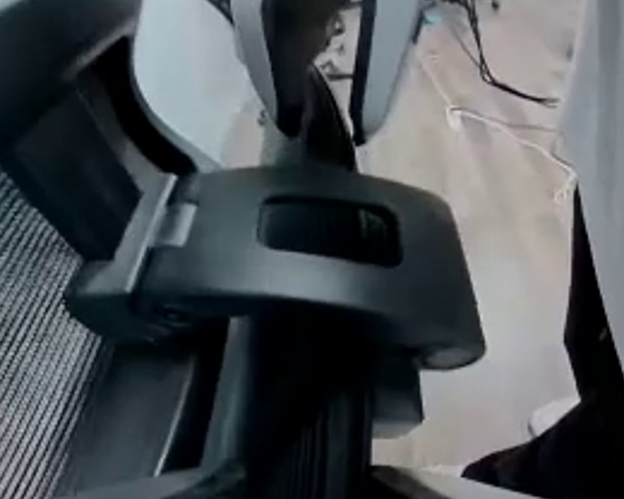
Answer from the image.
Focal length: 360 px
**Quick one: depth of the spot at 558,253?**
1.024 m

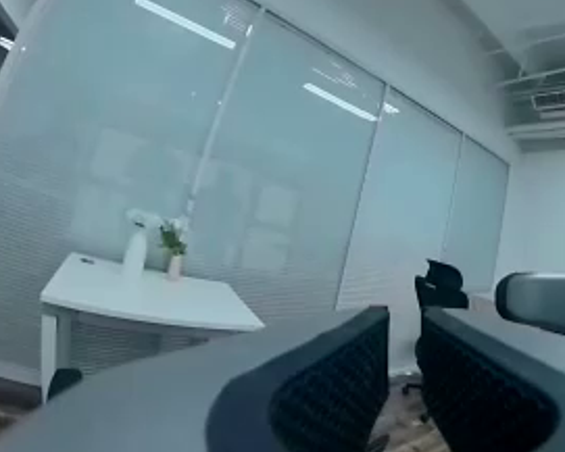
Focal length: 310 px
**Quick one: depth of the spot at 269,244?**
1.896 m

